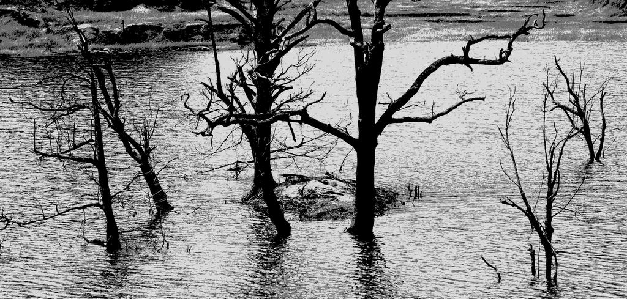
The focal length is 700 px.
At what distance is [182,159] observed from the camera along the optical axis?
43.9 metres

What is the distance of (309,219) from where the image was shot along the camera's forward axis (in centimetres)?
3175

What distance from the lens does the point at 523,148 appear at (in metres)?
43.8

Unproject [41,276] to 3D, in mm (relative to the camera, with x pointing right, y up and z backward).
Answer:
(-9790, -4591, -25078)

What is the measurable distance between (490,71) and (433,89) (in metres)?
12.7

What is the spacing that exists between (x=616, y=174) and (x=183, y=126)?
31.4m

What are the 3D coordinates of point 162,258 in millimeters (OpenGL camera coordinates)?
(-5838, -4216, -26906)

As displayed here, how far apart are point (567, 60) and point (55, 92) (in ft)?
181

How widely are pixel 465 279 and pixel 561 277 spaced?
3.15m

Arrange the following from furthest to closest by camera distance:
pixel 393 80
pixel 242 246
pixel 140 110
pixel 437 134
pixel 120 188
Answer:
1. pixel 393 80
2. pixel 140 110
3. pixel 437 134
4. pixel 120 188
5. pixel 242 246

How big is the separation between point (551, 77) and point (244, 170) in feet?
128

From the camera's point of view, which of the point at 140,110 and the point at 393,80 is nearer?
the point at 140,110

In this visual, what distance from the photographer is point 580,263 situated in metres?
24.7

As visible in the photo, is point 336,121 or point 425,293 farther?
point 336,121

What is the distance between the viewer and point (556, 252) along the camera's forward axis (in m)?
22.3

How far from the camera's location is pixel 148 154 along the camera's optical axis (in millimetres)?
31641

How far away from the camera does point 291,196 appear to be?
34.1 m

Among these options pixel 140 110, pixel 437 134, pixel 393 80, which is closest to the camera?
pixel 437 134

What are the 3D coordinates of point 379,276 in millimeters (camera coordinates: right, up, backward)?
(2320, -4488, -24516)

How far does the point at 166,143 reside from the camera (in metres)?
48.3

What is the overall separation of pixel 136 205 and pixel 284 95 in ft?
96.1

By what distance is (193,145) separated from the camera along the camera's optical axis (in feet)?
158

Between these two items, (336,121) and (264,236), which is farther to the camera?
(336,121)
